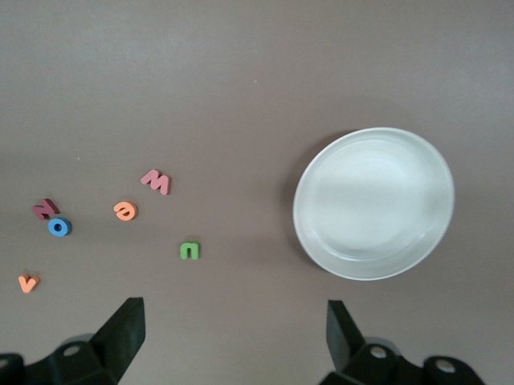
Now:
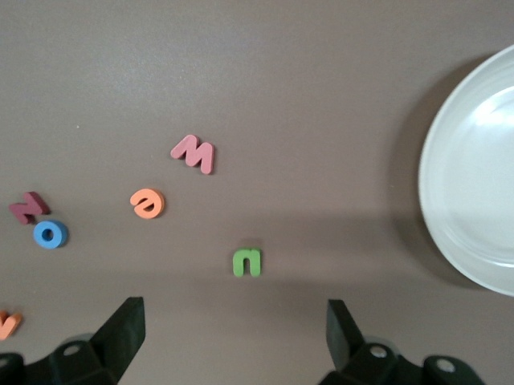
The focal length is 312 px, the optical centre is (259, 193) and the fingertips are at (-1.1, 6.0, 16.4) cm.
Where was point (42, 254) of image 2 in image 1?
[54, 239]
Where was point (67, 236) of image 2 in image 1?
[70, 228]
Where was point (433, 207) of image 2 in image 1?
[302, 220]
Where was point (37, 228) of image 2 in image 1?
[50, 222]
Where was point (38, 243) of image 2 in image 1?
[52, 232]
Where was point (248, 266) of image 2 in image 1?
[190, 253]
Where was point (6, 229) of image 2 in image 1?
[29, 222]
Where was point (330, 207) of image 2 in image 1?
[244, 218]
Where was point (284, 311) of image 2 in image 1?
[214, 281]
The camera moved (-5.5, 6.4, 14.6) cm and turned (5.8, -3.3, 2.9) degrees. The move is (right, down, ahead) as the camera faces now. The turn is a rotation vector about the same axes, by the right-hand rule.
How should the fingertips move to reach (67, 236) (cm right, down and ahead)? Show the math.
Match in image 1: (70, 228)
Lens distortion: small
With the camera's turn undone = (70, 228) rotated by (-5.8, 3.3, -2.9) degrees = (93, 268)
Shift in y = 268 - 236 = 32 px
Pixels from centre = 268 - 193 = 75 px
Depth = (focal length * move down - pixels from centre * move ahead) / shift = (312 * 6.4 - 75 * 14.6) / 32 = (1996.8 - 1095) / 32 = 901.8 / 32 = 28.2 cm
Right of the camera ~ -17.6 cm
Down from the camera ~ 3.9 cm
Offset = (right, down, depth) - fingertips = (-17.6, 3.9, 28.2) - (-1.1, 6.0, 16.4) = (-16.5, -2.1, 11.8) cm
Between the fingers? no
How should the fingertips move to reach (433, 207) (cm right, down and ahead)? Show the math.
Match in image 1: (302, 220)
Lens distortion: small
With the camera's turn undone = (302, 220) rotated by (-5.8, 3.3, -2.9) degrees = (323, 250)
Shift in x = 323 - 433 = -110 px
Pixels from centre = 323 - 259 = 64 px
Depth = (focal length * move right - pixels from centre * move ahead) / shift = (312 * (-5.5) - 64 * 14.6) / (-110) = (-1716 - 934.4) / (-110) = -2650.4 / (-110) = 24.1 cm
Right of the camera ~ 13.6 cm
Down from the camera ~ 1.1 cm
Offset = (right, down, depth) - fingertips = (13.6, 1.1, 24.1) - (-1.1, 6.0, 16.4) = (14.7, -4.9, 7.7) cm
Between the fingers? no
